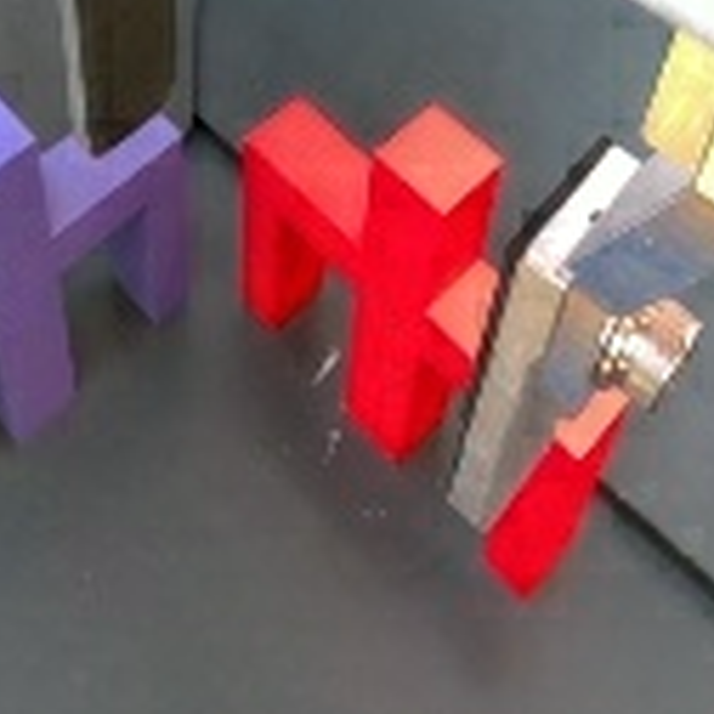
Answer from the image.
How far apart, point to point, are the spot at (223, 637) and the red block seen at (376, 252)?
The red block seen at (376, 252) lies at a distance from the spot at (223, 637) of about 11.5 cm.

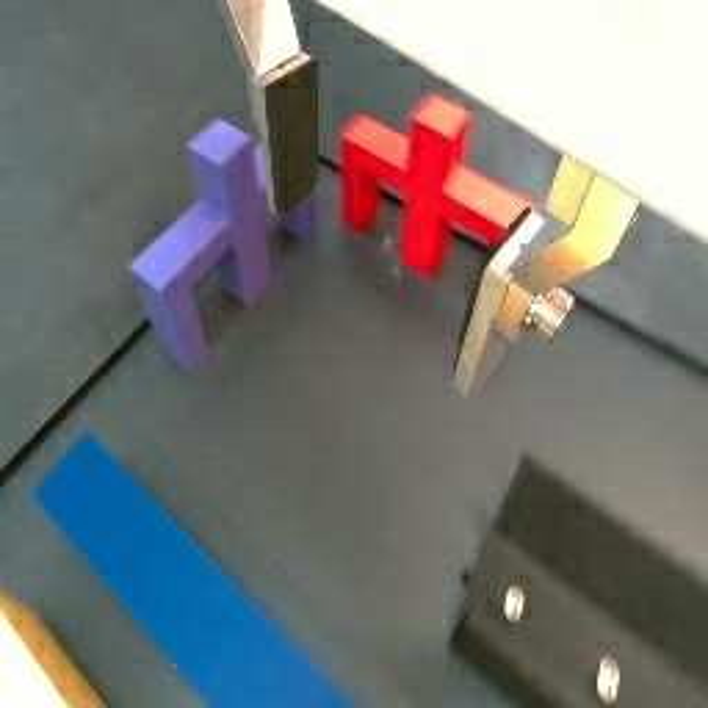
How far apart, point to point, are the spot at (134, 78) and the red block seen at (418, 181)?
The red block seen at (418, 181) lies at a distance from the spot at (134, 78) of about 23.0 cm.

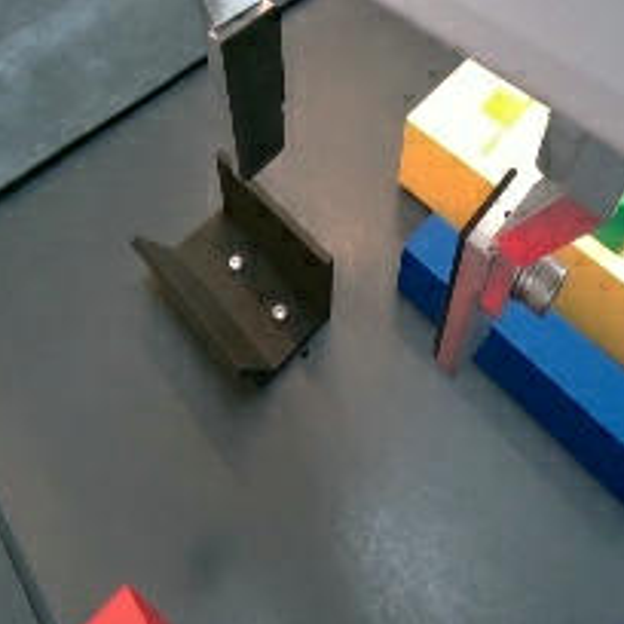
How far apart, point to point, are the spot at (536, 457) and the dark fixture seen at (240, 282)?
The dark fixture seen at (240, 282) lies at a distance from the spot at (536, 457) of about 22.8 cm.

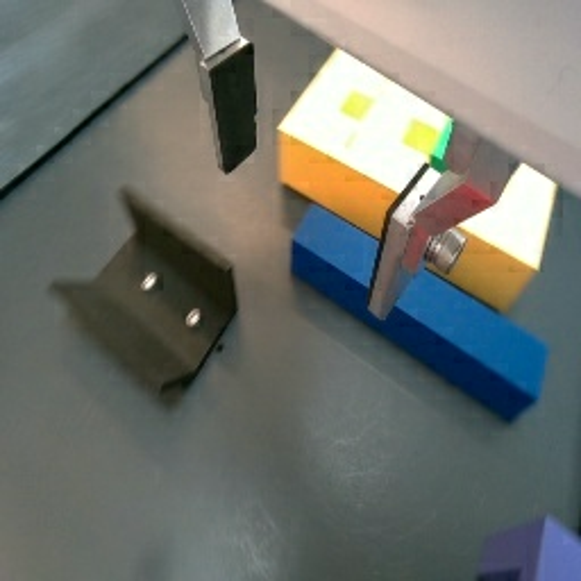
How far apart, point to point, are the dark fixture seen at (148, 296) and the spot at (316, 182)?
The spot at (316, 182) lies at a distance from the dark fixture seen at (148, 296) of about 17.4 cm.

